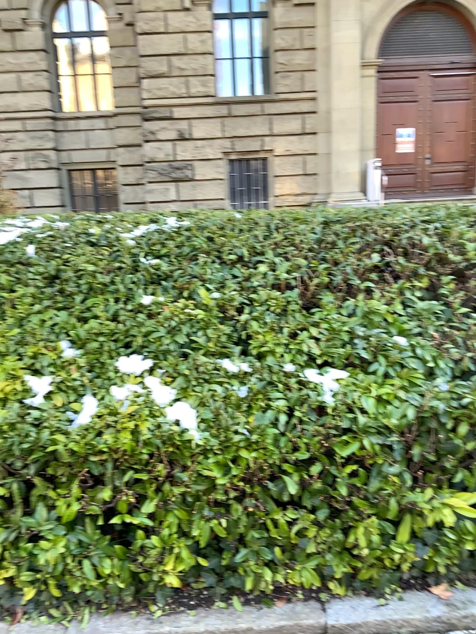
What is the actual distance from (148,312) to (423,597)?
168cm

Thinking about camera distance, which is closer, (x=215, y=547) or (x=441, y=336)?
(x=215, y=547)

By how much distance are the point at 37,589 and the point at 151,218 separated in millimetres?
2220

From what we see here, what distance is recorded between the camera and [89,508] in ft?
6.68

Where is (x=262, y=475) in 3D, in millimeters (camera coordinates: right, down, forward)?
(103, 658, 2084)

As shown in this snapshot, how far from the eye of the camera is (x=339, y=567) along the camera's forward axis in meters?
2.08

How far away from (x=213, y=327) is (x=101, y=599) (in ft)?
3.96

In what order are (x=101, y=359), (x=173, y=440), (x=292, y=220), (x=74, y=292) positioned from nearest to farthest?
(x=173, y=440)
(x=101, y=359)
(x=74, y=292)
(x=292, y=220)

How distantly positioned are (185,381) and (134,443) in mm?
359

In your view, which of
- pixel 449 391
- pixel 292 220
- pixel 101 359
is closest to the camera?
pixel 449 391

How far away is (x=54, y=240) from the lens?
3018mm

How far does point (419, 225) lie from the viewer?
124 inches

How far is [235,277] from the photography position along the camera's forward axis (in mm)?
2738

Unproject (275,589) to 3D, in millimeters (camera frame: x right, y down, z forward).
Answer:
(153, 1117, 2096)

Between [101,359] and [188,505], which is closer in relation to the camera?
[188,505]

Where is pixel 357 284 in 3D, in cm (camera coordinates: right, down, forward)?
(61, -13, 269)

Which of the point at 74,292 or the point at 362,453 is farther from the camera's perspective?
the point at 74,292

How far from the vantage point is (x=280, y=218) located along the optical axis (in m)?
3.30

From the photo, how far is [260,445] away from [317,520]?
38cm

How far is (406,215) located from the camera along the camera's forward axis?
3266 mm

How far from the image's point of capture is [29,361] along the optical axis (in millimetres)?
2275

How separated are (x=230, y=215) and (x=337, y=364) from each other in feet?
4.98

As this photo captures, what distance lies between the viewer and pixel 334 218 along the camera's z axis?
3.26 meters
